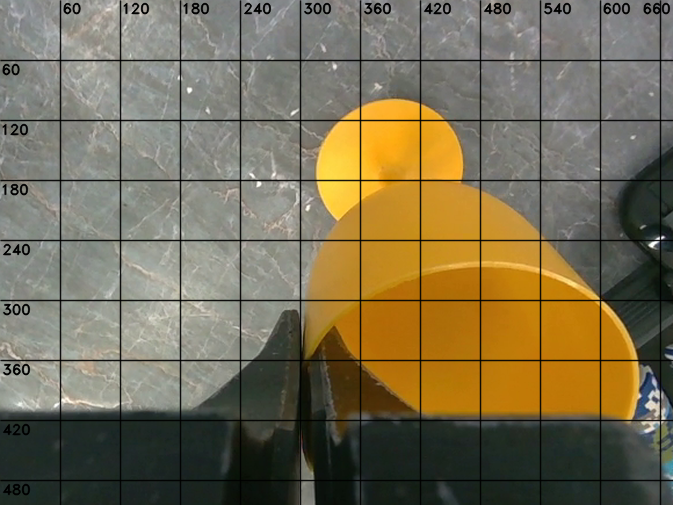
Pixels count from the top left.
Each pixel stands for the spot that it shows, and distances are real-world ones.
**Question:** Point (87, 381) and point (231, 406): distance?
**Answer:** 262 mm.

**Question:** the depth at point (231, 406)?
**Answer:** 78 mm.

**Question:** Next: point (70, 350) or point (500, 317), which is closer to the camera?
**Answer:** Point (500, 317).

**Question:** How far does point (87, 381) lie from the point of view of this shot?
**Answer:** 296 mm.

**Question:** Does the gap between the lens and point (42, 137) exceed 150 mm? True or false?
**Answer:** True.

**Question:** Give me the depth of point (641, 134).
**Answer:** 317 mm.

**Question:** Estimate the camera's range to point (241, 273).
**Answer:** 294 mm.

